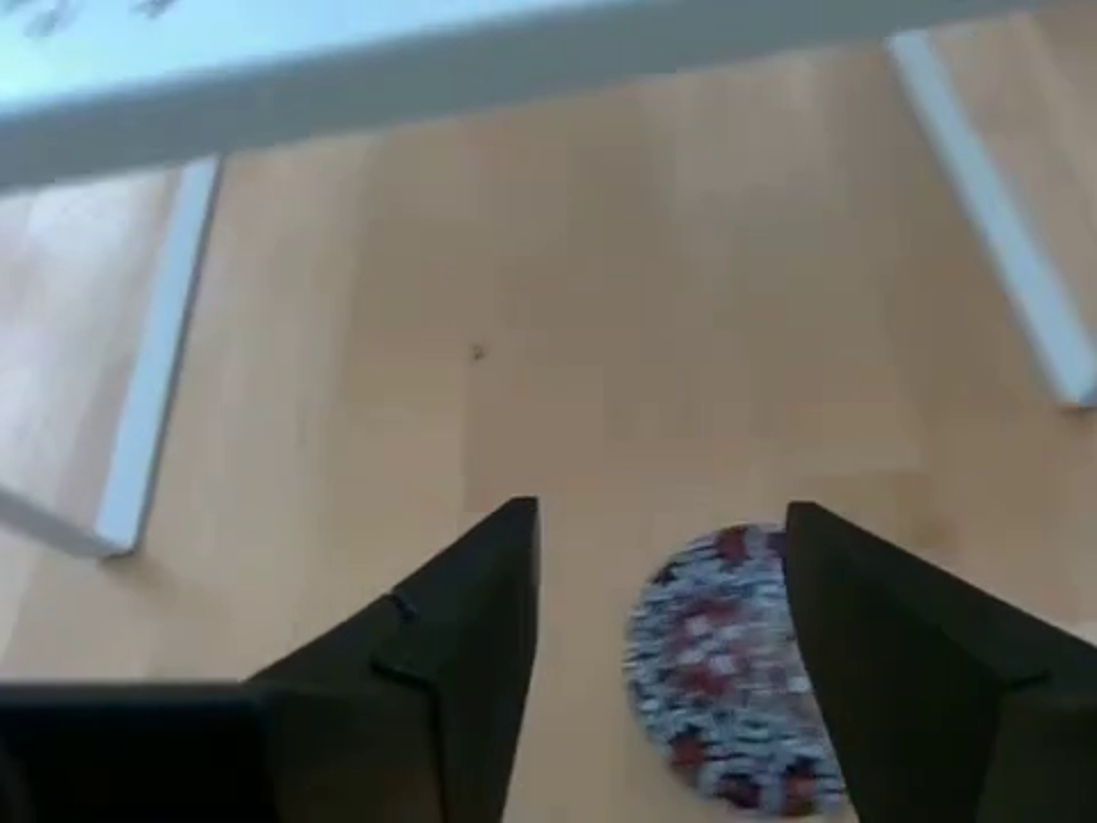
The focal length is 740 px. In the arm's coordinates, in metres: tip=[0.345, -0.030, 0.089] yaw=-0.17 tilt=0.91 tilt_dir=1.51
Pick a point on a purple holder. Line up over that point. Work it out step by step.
Purple holder: at (730, 664)
Going straight down, the gripper lands at: (685, 642)
Error right in the image ≈ 0.009 m
Error up in the image ≈ -0.005 m
Image right, in the arm's axes = (cos(yaw), sin(yaw)) = (cos(-0.17), sin(-0.17)) = (0.986, -0.169)
Image up, in the arm's axes = (-sin(yaw), cos(yaw)) = (0.169, 0.986)
Move = error right × image right + error up × image up = 0.009 × (0.986, -0.169) + (-0.005) × (0.169, 0.986) = (0.008, -0.006) m
New position = tip + move = (0.345, -0.030) + (0.008, -0.006) = (0.353, -0.036) m
Distance to move = √(0.008² + (-0.006)²) = 0.010 m
Lined up before the move (within 0.02 m)? 0.010 < 0.02, so yes
